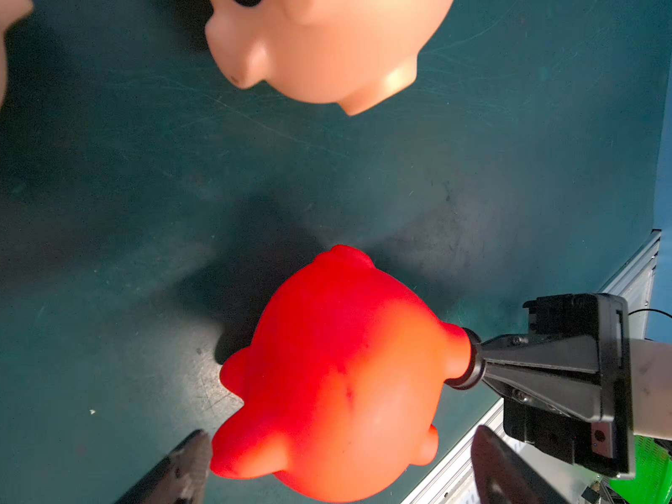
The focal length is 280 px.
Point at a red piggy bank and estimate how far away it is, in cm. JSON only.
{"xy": [347, 363], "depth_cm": 11.5}
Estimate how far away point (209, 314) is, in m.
0.170
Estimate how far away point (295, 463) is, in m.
0.115
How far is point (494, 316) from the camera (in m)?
0.323
